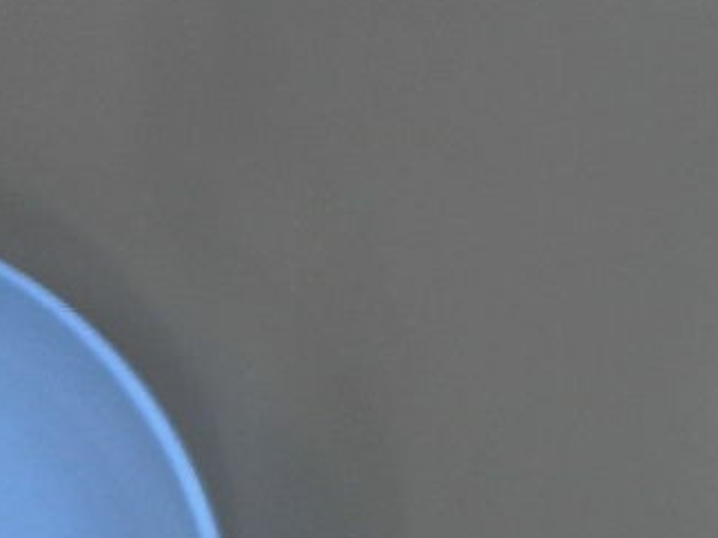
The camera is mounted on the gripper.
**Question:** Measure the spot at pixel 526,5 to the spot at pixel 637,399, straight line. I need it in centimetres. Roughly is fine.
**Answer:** about 10 centimeters

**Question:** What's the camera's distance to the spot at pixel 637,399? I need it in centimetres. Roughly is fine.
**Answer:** about 26 centimeters

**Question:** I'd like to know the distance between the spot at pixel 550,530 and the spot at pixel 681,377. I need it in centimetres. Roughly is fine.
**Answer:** about 5 centimeters

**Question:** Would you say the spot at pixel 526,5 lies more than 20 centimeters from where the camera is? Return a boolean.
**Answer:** true

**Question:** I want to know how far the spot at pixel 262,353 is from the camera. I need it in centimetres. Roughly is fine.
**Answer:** about 28 centimeters

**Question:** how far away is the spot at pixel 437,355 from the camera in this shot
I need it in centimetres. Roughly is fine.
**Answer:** about 27 centimeters

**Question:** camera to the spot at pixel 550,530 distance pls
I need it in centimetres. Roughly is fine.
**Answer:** about 26 centimeters

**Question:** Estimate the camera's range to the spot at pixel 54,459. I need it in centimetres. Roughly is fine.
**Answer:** about 30 centimeters

